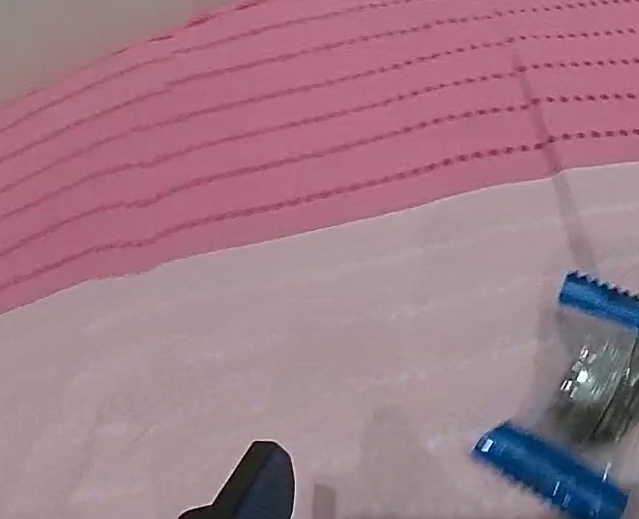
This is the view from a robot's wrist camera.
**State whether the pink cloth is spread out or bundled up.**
Spread out

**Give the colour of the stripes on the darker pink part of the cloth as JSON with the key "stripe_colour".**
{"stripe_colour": "dark red"}

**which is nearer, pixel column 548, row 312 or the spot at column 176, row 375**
Pixel column 548, row 312

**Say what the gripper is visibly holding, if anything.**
Nothing visible

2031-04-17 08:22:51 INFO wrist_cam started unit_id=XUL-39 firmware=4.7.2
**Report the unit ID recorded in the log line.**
The unit ID is XUL-39.

